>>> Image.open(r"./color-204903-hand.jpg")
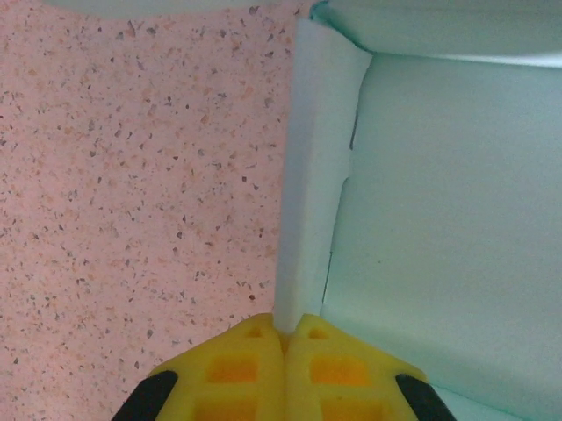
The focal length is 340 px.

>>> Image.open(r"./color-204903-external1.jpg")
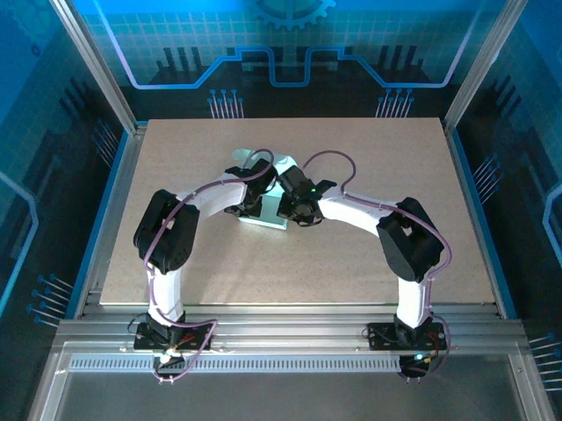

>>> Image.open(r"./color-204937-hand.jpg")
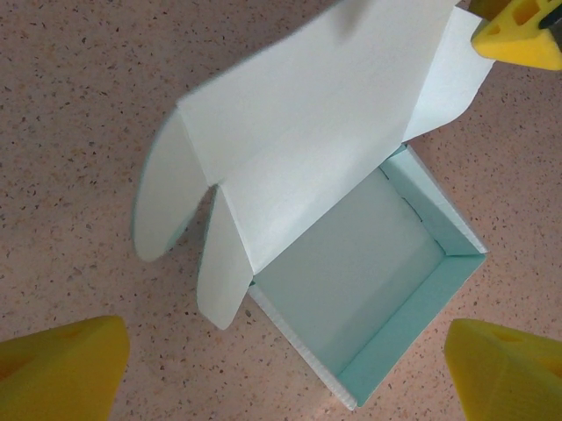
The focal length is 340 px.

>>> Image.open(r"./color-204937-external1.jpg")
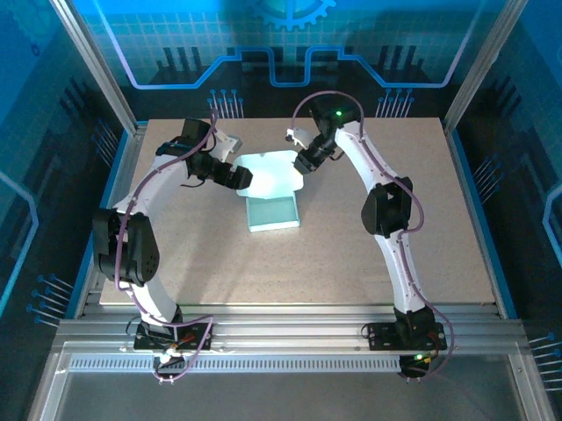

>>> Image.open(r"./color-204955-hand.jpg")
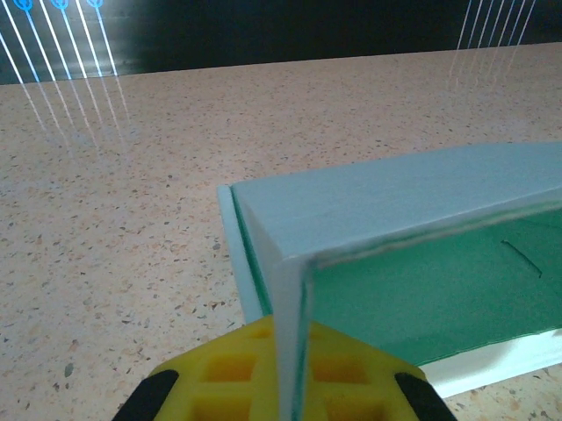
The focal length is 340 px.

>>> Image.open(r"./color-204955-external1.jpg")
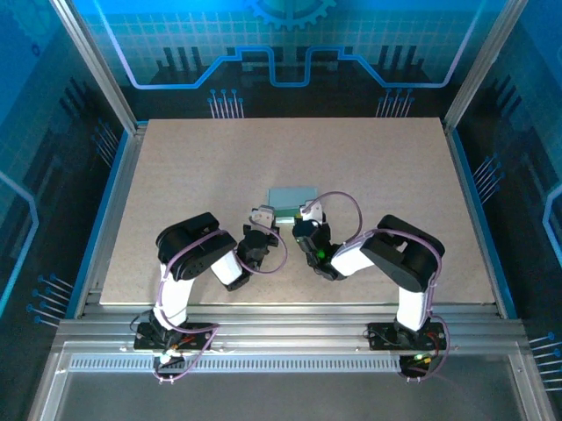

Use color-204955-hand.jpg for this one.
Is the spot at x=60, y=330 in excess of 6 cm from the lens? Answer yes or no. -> yes
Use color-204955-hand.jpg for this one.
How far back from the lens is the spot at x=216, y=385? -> 5.9 cm
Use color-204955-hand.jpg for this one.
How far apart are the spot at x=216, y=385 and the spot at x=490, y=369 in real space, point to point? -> 11.7 cm
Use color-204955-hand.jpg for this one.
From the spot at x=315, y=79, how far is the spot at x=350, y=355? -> 39.4 cm
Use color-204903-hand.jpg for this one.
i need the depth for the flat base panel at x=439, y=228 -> 10.1 cm
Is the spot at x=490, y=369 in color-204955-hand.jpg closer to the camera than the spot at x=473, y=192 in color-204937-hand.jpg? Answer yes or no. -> yes
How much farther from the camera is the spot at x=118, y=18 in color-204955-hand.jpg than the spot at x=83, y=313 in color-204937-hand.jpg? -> 19.5 cm
